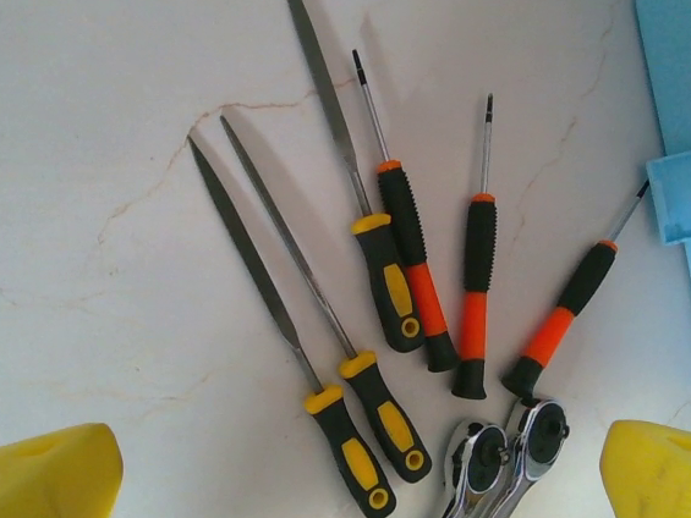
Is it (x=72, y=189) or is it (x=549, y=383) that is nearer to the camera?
(x=72, y=189)

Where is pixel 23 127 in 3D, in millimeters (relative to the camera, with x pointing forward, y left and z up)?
(171, 114, 46)

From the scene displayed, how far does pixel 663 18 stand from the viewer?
255 millimetres

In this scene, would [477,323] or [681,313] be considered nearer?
[477,323]

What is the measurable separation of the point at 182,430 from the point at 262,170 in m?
0.107

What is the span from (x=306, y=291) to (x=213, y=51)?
0.103m

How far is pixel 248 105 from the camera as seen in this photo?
19.7cm

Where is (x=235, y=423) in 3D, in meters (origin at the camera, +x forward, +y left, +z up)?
(0.191, 0.044, -0.066)

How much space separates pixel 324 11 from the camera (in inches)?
8.22

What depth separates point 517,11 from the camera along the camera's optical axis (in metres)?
0.243

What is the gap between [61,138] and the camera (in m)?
0.174

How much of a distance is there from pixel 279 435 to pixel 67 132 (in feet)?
0.463

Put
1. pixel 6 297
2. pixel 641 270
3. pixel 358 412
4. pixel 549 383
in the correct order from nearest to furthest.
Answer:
pixel 6 297 → pixel 358 412 → pixel 549 383 → pixel 641 270

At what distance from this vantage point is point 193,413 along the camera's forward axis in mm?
186

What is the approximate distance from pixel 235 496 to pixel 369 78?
186 millimetres

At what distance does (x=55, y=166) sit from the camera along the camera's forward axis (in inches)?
6.83

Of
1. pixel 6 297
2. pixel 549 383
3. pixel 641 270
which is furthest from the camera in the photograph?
pixel 641 270

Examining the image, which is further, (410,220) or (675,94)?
(675,94)

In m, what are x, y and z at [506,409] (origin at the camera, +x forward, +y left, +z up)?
(0.234, -0.080, -0.075)

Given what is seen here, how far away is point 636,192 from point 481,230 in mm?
114

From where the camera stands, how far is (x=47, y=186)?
17.2cm

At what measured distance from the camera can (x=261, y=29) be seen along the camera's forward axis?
0.199 meters

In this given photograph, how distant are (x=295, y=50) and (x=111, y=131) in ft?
0.265
